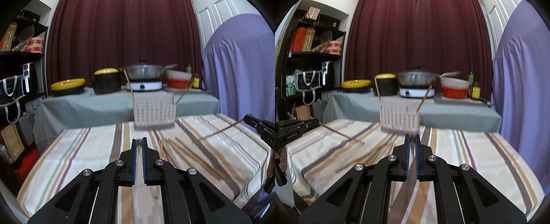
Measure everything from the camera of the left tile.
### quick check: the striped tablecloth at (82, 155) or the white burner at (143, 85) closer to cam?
The striped tablecloth.

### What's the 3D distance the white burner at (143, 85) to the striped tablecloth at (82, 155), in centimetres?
49.1 centimetres.

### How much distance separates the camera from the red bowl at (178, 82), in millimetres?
683 millimetres.

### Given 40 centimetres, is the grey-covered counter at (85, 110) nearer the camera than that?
Nope.

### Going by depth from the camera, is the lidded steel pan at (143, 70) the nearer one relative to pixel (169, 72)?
Yep.

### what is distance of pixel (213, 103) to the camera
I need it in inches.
24.7 inches.

